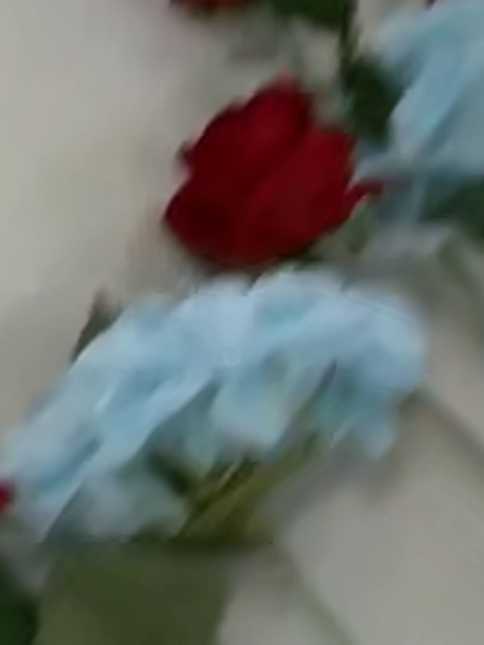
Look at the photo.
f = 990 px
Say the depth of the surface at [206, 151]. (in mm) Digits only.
415

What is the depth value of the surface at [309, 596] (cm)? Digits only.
38

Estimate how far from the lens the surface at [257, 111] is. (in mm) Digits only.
408

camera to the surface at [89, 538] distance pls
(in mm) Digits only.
333

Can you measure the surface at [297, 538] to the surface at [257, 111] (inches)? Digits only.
7

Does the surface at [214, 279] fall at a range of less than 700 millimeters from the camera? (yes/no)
Yes

